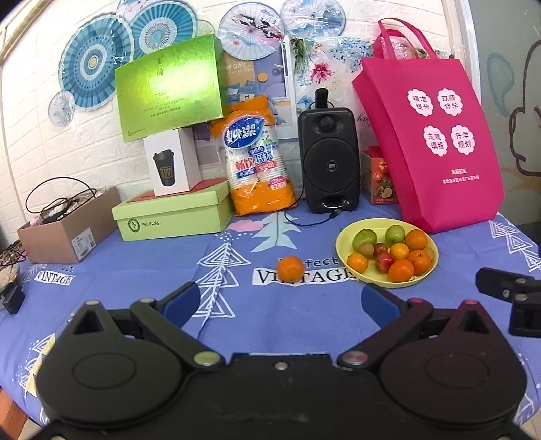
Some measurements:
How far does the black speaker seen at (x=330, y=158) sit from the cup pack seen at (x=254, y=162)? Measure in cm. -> 17.3 centimetres
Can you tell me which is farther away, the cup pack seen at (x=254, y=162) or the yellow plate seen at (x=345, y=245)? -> The cup pack
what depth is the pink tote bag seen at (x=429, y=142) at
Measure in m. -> 0.447 metres
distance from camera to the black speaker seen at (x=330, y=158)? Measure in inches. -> 20.3 inches
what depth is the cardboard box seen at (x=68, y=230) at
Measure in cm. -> 45.1 centimetres
